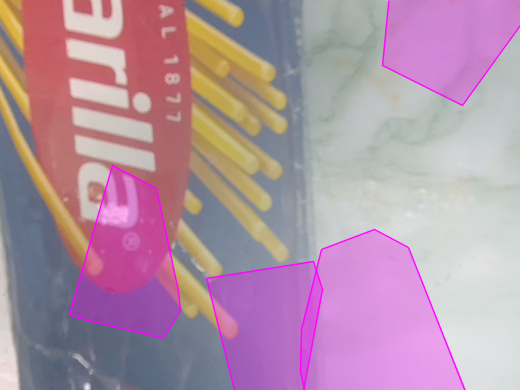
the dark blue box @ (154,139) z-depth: 86 mm
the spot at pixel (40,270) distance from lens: 87 mm
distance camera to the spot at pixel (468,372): 132 mm
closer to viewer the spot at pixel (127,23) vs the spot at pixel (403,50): the spot at pixel (127,23)
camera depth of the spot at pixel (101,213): 85 mm
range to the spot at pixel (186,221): 88 mm
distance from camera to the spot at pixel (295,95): 94 mm
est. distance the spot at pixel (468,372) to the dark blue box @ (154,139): 97 mm
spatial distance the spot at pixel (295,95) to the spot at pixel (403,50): 43 mm
